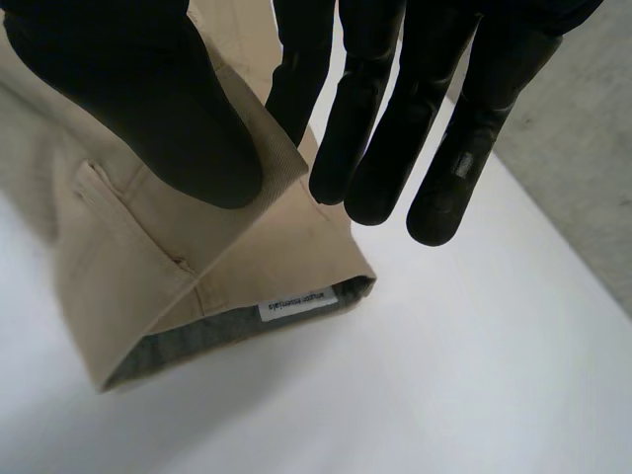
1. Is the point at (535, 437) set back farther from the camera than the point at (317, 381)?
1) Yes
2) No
1)
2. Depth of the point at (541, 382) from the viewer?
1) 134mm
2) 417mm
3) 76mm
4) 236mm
2)
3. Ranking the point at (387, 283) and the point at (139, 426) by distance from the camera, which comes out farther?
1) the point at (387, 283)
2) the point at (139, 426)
1)
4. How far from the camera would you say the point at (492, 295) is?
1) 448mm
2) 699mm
1)
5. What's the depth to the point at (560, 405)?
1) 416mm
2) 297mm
1)
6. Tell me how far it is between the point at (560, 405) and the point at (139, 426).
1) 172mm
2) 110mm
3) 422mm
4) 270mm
3)
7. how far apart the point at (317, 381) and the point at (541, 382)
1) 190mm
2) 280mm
2)
